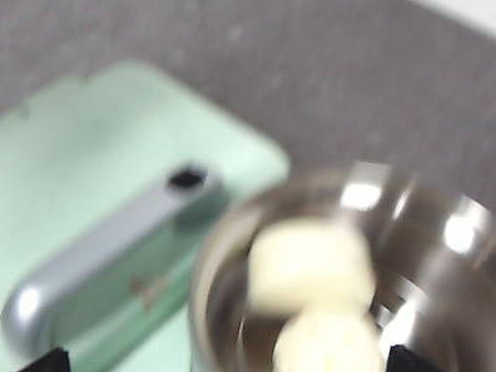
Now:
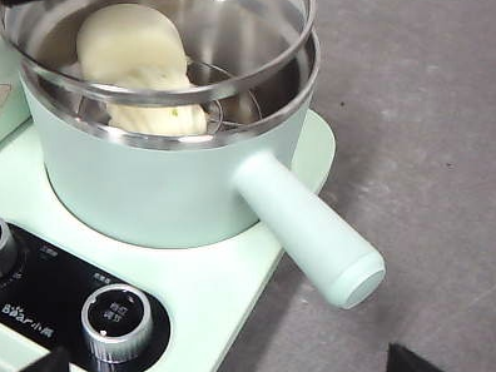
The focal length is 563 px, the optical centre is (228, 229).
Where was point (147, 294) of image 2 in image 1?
out of view
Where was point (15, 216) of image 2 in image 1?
out of view
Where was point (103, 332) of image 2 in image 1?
out of view
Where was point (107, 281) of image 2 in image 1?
out of view
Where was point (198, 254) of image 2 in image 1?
out of view
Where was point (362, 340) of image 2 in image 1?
out of view
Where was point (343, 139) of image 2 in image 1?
out of view
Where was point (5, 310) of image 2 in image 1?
out of view
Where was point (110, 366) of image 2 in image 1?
out of view
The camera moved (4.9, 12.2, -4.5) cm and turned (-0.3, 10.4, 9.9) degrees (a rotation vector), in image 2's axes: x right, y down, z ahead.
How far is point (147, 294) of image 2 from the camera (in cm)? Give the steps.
Match in image 1: out of view, so can't triangulate
Estimated depth ≈ 29.2 cm
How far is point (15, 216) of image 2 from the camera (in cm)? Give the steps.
Match in image 1: out of view, so can't triangulate
Estimated depth ≈ 31.9 cm
